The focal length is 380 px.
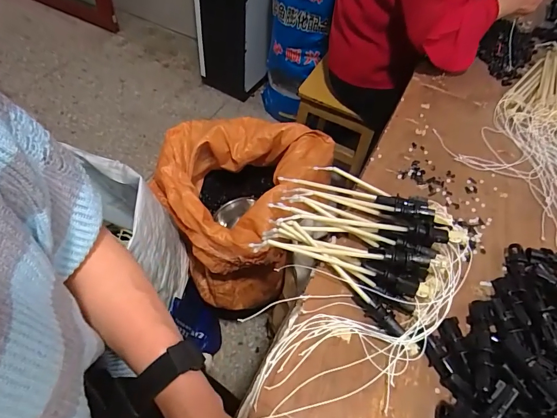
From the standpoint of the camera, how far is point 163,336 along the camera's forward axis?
0.987ft

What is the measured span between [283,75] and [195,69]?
512 mm

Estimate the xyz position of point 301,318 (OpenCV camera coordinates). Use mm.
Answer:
(27, 124, 431)

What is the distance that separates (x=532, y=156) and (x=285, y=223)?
1.461 ft

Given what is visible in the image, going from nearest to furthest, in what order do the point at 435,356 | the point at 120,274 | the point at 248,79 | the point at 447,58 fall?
the point at 120,274
the point at 435,356
the point at 447,58
the point at 248,79

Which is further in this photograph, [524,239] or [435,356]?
[524,239]

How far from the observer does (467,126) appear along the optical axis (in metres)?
0.661

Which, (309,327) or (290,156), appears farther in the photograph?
(290,156)

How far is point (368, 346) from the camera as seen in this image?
0.420 metres

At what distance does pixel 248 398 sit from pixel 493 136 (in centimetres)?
57.1

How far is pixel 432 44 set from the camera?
0.678 metres

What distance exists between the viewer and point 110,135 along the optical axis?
149.0 centimetres

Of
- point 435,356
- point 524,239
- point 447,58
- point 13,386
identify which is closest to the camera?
point 13,386

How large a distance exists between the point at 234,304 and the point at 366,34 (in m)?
0.650

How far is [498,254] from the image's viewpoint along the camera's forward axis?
1.672 ft

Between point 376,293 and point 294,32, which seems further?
point 294,32

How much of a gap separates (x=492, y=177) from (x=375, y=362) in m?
0.361

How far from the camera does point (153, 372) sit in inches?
11.26

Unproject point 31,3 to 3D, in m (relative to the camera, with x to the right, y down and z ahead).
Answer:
(-1.257, -1.045, 1.931)

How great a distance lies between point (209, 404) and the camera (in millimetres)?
278

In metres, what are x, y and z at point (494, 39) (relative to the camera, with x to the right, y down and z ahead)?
(0.462, -0.362, 0.812)

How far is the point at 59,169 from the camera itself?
28.5 cm

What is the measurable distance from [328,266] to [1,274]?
0.349 metres
